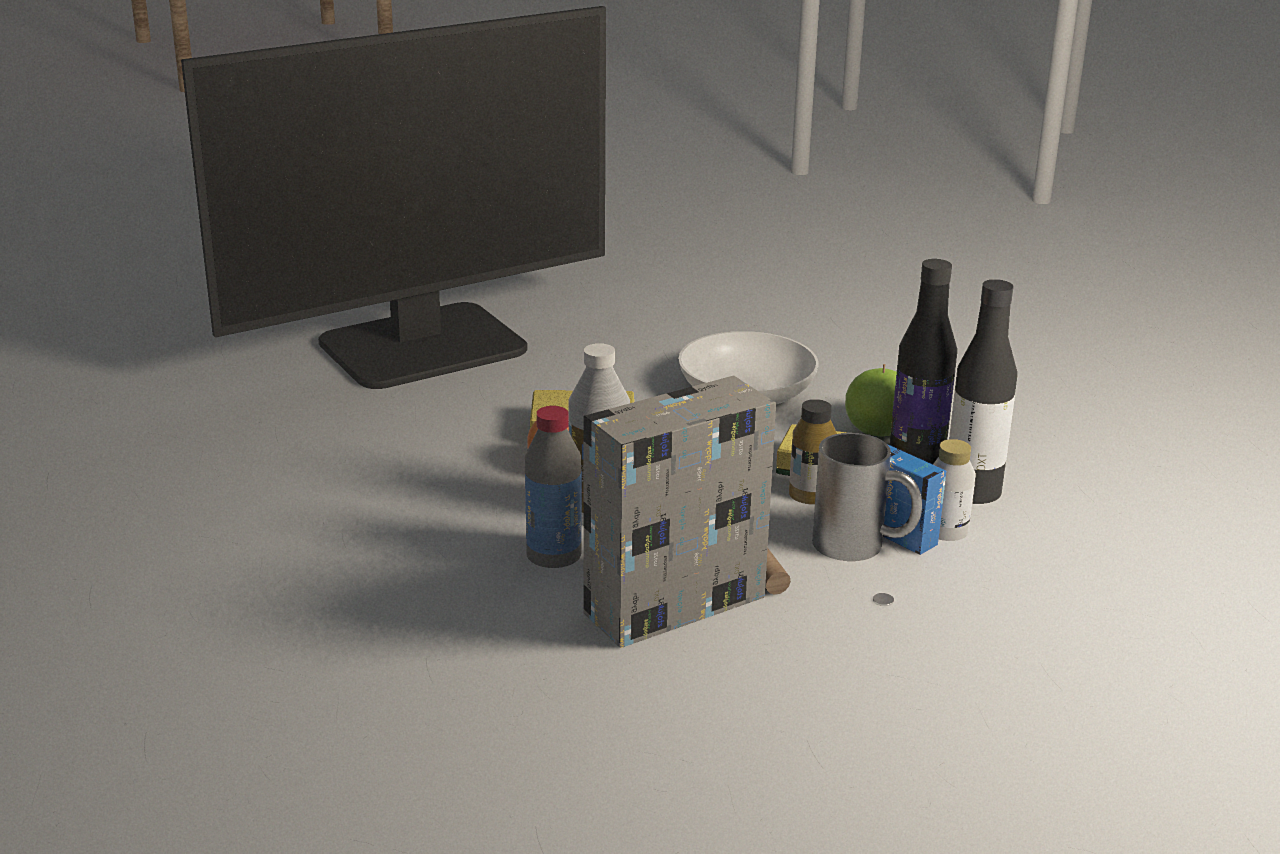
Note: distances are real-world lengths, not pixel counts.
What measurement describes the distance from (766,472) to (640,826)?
35.9cm

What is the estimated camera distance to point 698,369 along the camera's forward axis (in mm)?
1934

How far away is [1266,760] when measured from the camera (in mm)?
1334

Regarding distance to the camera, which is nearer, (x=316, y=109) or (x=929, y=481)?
(x=929, y=481)

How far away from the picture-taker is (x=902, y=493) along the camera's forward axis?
5.237 feet

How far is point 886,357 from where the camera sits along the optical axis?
2.010 metres

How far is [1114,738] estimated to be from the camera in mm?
1357

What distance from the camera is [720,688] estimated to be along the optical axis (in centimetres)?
140.9

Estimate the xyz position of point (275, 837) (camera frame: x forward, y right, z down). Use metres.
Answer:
(1.236, -0.274, 0.308)

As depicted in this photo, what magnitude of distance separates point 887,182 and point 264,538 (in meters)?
1.330

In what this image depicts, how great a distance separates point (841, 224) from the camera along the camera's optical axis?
2419mm

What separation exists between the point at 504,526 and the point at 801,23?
1187 millimetres

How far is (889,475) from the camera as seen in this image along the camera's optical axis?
5.137ft

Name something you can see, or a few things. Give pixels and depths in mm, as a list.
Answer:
- mug (856, 497): 1561 mm

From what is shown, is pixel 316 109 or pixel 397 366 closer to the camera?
pixel 316 109

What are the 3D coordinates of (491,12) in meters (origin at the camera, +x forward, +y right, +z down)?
(3.542, -0.320, -0.892)

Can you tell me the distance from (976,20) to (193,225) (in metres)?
1.891

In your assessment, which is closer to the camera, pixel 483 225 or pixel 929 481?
pixel 929 481
